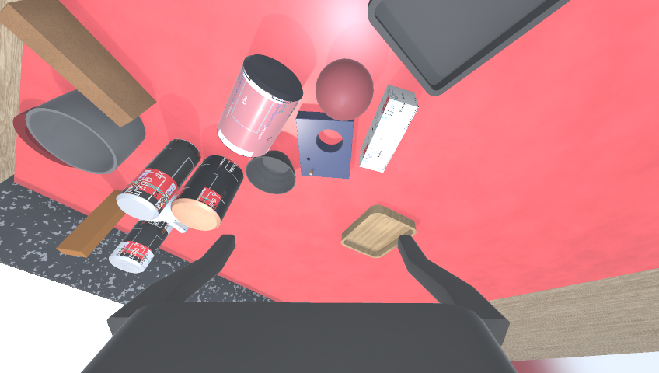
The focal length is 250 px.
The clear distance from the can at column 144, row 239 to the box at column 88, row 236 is 0.033 metres.
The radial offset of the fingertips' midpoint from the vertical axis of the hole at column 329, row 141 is 0.078 metres.
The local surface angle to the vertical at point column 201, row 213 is 90°.
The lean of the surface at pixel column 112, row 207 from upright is 0°.
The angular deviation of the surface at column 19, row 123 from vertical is 90°.
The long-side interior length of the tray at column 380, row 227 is 0.125 metres.
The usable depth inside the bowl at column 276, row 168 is 0.036 metres.
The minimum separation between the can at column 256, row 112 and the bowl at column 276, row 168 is 0.009 metres.
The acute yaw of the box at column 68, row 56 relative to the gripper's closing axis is 64°.
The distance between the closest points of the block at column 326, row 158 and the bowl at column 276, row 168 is 0.010 metres.
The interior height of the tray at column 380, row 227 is 0.014 metres.
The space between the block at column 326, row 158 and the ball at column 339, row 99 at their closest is 0.015 metres.
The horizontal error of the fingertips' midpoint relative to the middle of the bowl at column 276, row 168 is 0.175 metres.
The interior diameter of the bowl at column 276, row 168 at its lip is 0.078 metres.
